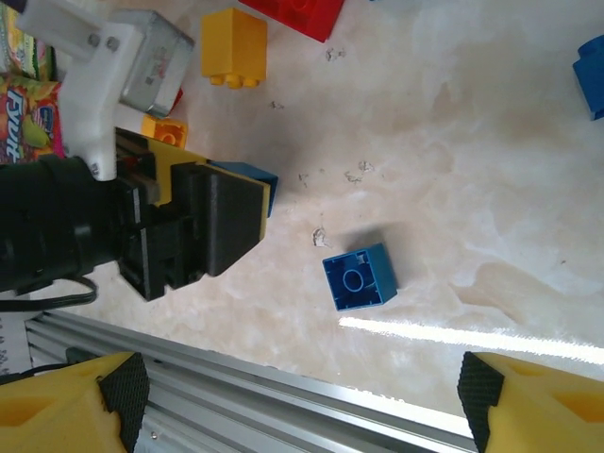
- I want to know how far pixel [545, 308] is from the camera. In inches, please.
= 6.8
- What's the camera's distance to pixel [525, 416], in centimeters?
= 6.8
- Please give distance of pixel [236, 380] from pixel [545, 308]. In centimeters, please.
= 25.0
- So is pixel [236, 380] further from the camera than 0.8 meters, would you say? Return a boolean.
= false
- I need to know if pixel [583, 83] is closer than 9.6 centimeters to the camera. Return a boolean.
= false
